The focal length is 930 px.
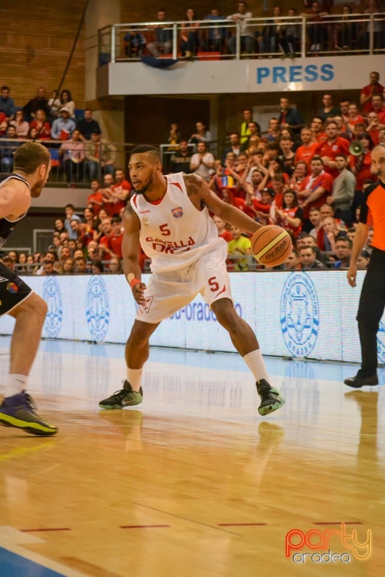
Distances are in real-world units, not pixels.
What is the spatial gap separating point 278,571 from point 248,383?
6773mm

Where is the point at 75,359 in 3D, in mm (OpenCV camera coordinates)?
(-1679, 1023, 13375)

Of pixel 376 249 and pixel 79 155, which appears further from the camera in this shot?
pixel 79 155

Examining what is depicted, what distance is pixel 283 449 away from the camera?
561 cm

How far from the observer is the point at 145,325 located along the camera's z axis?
745 cm

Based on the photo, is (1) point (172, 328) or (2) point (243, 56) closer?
(1) point (172, 328)

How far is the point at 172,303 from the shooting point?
7469 mm

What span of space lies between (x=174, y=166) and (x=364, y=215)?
540 inches

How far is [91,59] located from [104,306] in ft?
45.1

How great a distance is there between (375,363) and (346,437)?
315 cm

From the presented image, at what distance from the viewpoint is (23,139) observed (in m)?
25.0

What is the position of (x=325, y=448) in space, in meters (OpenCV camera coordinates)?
(0.82, 0.98, 5.71)

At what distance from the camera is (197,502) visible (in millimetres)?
4082

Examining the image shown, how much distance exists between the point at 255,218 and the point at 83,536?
14056mm

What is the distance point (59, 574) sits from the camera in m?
2.93

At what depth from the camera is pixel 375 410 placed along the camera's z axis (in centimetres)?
761

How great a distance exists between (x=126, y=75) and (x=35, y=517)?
2293 cm

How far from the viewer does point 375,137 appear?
16.9 metres

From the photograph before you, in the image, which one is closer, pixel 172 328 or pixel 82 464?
pixel 82 464

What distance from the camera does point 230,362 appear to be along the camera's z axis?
12.8 meters

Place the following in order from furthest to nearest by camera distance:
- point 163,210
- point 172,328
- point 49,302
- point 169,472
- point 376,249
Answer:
point 49,302, point 172,328, point 376,249, point 163,210, point 169,472

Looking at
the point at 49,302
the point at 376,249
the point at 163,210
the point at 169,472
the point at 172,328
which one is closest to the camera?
the point at 169,472

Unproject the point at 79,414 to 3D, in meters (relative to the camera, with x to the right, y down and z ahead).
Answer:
(-0.88, 0.98, 7.25)
